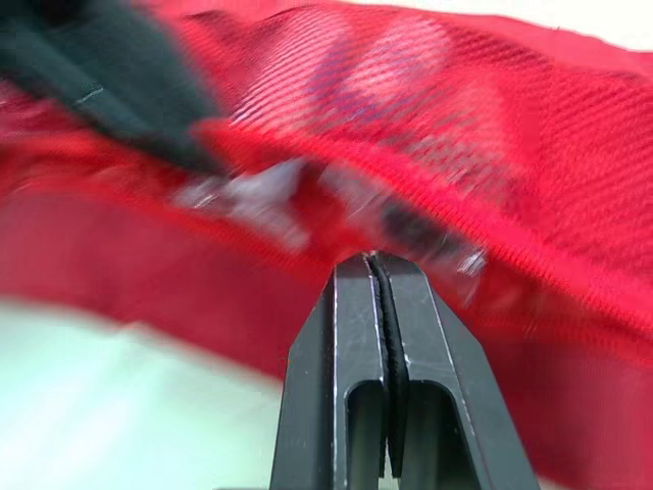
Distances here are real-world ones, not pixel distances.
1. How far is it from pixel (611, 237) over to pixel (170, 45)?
12.1 cm.
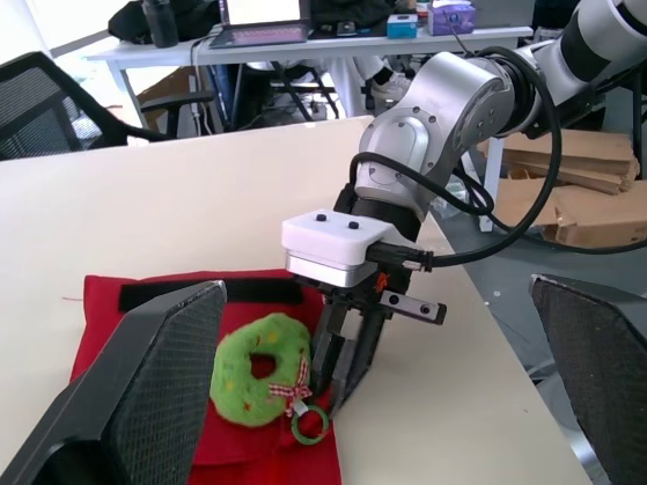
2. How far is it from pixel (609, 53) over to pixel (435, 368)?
24.5 cm.
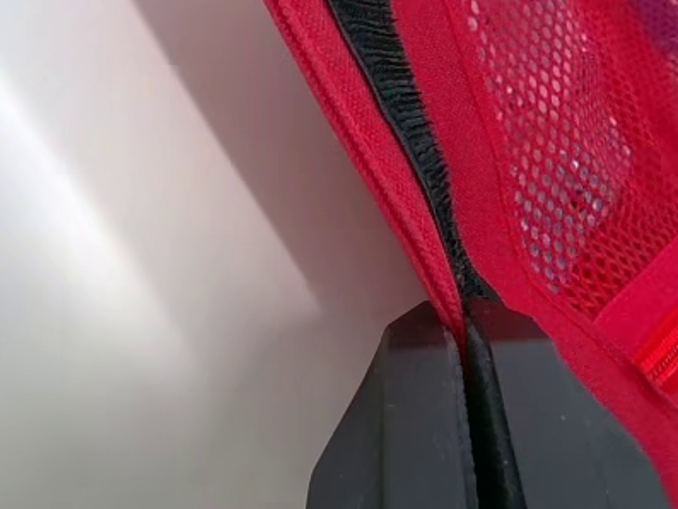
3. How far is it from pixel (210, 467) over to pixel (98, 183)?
3.9 cm.
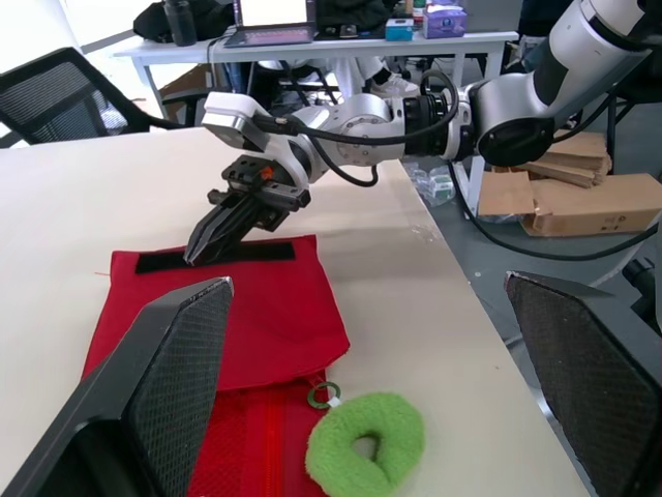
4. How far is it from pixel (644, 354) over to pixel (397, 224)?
37.7 cm.
